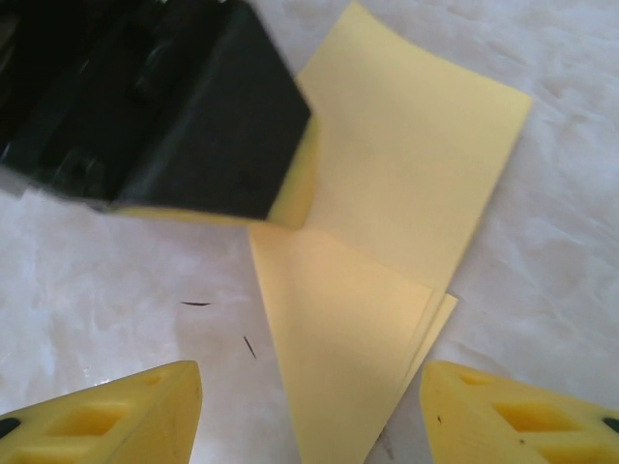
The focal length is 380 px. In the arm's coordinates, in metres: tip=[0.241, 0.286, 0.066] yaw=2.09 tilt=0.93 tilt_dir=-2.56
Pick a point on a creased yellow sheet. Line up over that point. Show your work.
Creased yellow sheet: pixel (420, 130)
Going straight down, the gripper lands at: (324, 397)
Error right in the image ~ 0.052 m
Error up in the image ~ 0.123 m
Image right, in the arm's axes = (cos(yaw), sin(yaw)) = (cos(2.09), sin(2.09)) = (-0.496, 0.868)
Image up, in the arm's axes = (-sin(yaw), cos(yaw)) = (-0.868, -0.496)
Move = error right * image right + error up * image up = 0.052 * (-0.496, 0.868) + 0.123 * (-0.868, -0.496) = (-0.133, -0.016) m
Target = tip + move = (0.241, 0.286) + (-0.133, -0.016) = (0.108, 0.270) m
Length of the move = sqrt((-0.133)**2 + (-0.016)**2) = 0.134 m
Lined up before the move (within 0.02 m)? 0.134 >= 0.02, so no
